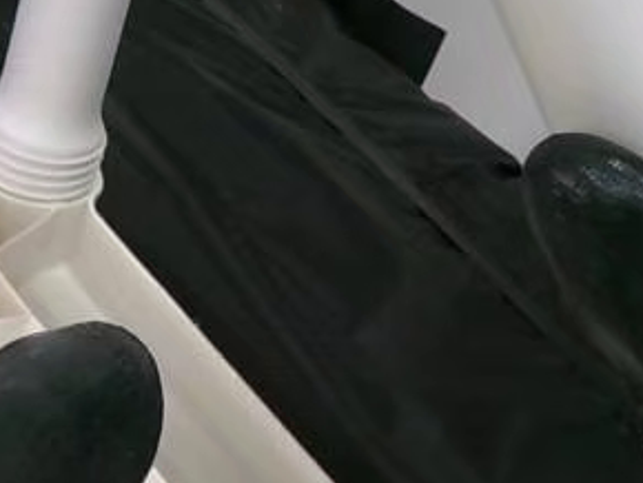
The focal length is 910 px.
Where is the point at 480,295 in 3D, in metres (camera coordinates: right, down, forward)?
(0.090, 0.031, 0.510)

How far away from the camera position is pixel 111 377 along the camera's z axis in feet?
0.29

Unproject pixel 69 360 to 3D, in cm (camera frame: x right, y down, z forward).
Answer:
(-2.4, 1.2, 8.7)

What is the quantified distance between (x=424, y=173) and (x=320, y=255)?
0.15 m

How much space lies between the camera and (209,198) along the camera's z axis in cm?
48.4

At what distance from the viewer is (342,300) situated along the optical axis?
0.46 m

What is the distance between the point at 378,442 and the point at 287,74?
0.33m

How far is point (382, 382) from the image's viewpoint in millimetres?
420

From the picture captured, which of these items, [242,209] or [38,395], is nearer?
[38,395]

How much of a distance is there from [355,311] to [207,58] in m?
0.25

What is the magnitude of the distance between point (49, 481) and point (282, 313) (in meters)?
0.36

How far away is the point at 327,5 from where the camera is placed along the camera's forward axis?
76.2 centimetres

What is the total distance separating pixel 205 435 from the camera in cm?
32.5

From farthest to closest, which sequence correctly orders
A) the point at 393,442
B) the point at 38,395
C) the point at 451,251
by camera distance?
the point at 451,251 → the point at 393,442 → the point at 38,395

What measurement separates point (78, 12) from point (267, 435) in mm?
162

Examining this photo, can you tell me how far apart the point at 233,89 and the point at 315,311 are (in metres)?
0.21

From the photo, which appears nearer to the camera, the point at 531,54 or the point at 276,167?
the point at 531,54

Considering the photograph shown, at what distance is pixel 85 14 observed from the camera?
32.2 centimetres

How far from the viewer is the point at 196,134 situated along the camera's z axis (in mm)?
534

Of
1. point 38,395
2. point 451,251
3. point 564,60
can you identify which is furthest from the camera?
point 451,251

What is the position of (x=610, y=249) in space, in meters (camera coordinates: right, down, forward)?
(0.048, 0.001, 0.150)

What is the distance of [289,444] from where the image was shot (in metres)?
0.31
